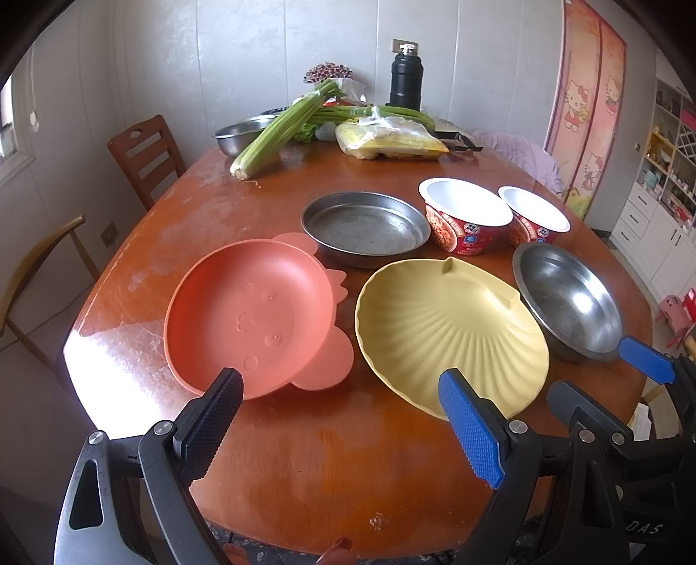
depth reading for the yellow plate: 20cm
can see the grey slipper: nope
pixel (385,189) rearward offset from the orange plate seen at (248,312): 16cm
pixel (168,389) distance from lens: 17cm
